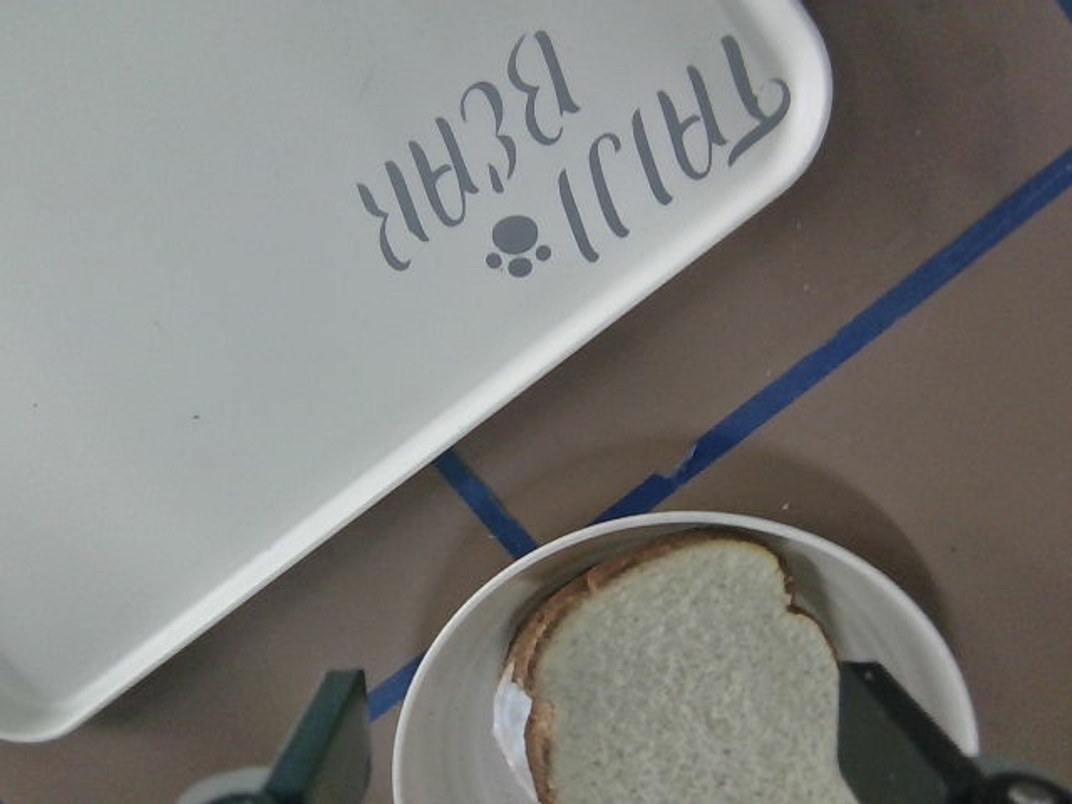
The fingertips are 4.5in off the table.
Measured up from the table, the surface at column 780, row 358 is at 0.0in.
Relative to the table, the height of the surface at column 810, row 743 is 1.4in.
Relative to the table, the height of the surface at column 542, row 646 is 1.9in.
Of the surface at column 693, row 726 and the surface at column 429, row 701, the surface at column 693, row 726 is higher.
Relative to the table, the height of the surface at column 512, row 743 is 1.0in.
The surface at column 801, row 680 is 1.3in above the table.
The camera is 10.3in above the table.
